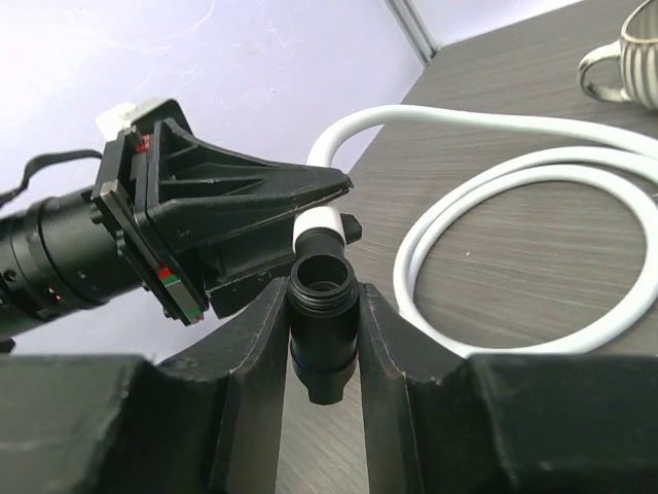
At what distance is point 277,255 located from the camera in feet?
0.606

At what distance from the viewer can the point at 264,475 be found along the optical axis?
0.287ft

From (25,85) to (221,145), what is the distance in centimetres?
23.9

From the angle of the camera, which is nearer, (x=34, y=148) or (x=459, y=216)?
(x=459, y=216)

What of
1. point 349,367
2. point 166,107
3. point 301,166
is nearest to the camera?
point 349,367

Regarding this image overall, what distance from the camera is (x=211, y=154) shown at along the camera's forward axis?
0.200 meters

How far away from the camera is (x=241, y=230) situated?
16.8 centimetres

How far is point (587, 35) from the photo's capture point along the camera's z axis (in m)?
0.475

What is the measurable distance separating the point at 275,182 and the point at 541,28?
1.843 feet

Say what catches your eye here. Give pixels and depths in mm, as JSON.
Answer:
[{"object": "black fitting", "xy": [323, 314], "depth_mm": 127}]

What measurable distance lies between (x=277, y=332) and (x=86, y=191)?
0.435 feet

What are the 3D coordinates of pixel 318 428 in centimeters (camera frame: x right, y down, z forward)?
(-1.1, 16.6, 36.5)

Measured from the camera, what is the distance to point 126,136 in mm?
207

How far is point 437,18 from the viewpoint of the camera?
71.8cm

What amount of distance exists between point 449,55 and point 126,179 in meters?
0.657

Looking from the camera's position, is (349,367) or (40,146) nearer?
(349,367)

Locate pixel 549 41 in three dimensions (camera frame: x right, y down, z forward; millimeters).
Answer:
(285, -267, 519)

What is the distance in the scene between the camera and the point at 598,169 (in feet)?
1.133
